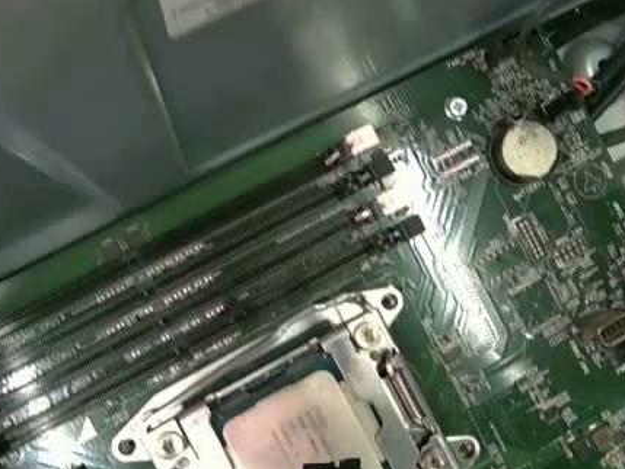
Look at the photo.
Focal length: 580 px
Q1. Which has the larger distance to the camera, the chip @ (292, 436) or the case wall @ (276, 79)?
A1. the chip

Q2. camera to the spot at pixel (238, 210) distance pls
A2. 0.183 meters

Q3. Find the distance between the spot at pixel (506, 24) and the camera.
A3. 0.198 meters

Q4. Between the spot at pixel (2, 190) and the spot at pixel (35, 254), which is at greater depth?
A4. the spot at pixel (35, 254)

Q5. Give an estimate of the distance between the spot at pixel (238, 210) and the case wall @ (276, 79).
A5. 0.060 meters

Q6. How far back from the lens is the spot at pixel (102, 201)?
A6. 0.158 meters

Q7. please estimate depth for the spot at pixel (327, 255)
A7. 0.186 meters

